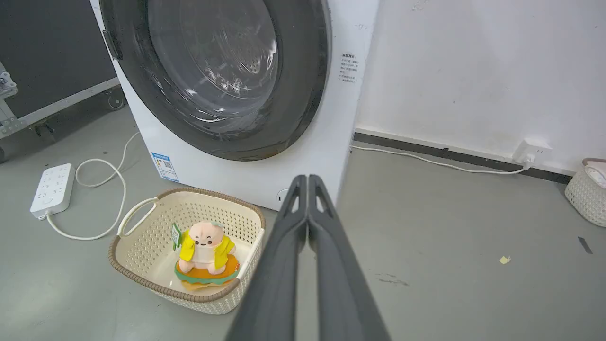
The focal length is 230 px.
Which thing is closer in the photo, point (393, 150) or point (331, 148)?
point (331, 148)

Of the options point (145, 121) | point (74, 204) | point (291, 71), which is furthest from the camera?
point (74, 204)

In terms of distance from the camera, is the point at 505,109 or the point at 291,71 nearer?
the point at 291,71

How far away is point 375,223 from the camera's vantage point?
2.421 feet

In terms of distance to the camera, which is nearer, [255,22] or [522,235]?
[255,22]

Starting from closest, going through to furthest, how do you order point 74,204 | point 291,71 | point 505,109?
point 291,71
point 74,204
point 505,109

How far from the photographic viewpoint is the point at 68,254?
1.972 ft

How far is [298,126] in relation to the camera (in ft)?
1.476

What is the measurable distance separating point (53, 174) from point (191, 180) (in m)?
0.546

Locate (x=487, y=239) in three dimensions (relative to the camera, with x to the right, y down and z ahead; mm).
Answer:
(576, 223, 700)

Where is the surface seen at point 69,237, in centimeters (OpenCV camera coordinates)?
(-66.7, 20.0, 64.0)

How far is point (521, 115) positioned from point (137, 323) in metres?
1.324

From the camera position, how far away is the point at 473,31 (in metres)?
0.724

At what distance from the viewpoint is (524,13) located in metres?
0.656

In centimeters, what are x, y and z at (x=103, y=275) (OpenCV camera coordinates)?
(-49.6, 27.2, 56.3)

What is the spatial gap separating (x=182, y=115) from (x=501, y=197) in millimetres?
1089

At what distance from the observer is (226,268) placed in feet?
1.724

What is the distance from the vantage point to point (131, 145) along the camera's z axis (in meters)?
1.008

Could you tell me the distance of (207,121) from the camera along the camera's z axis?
0.549 m

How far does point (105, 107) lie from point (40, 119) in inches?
15.87

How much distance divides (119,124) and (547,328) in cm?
172.7

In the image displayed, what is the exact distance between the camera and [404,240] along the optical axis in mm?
691

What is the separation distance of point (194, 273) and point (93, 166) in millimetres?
729
